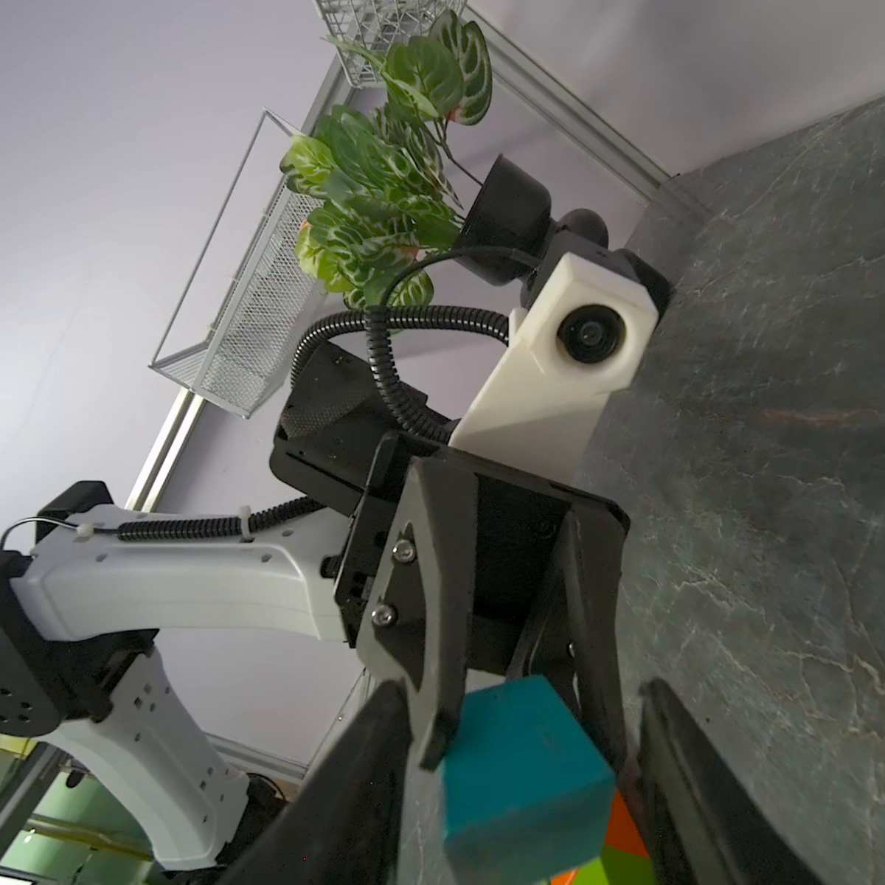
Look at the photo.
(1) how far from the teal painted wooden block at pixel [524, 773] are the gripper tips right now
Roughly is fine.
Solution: Approx. 1 centimeter
